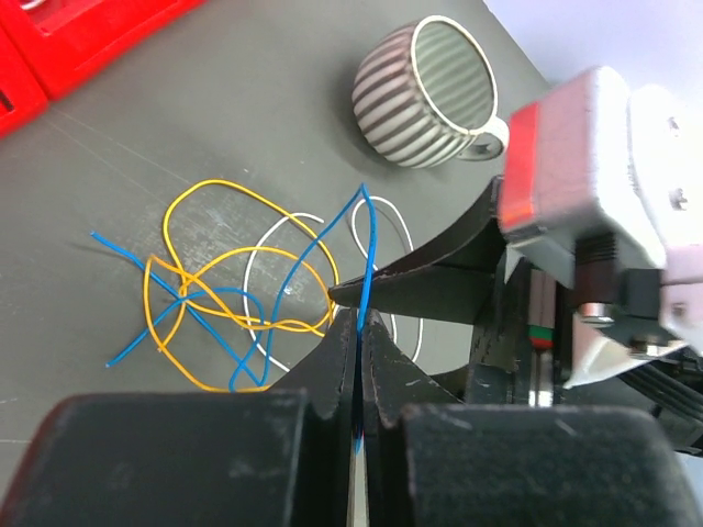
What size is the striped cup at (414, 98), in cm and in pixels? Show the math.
Real size ≈ 10.9 cm
Edge pixels: (356, 114), (494, 78)
Size in pixels = √((494 - 356)² + (114 - 78)²) = 143 px
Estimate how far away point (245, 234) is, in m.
0.27
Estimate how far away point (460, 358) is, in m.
0.36
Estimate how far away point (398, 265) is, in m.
0.20
